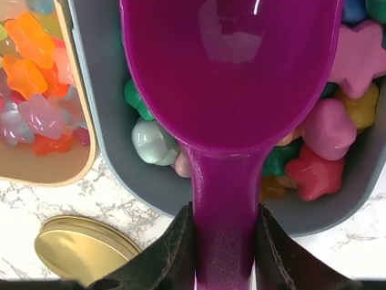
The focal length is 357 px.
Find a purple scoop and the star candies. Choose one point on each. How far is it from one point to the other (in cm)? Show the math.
Purple scoop: at (233, 47), depth ≈ 10.8 cm
Star candies: at (356, 60), depth ≈ 10.8 cm
Offset across the image ≈ 3.7 cm
Depth offset = 10.8 − 10.8 = 0.0 cm
Total distance = √(offset across the image² + depth offset²) = √(3.7² + 0.0²) = 3.7 cm
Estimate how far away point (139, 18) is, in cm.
10.1
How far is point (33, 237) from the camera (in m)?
0.276
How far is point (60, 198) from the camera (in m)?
0.235
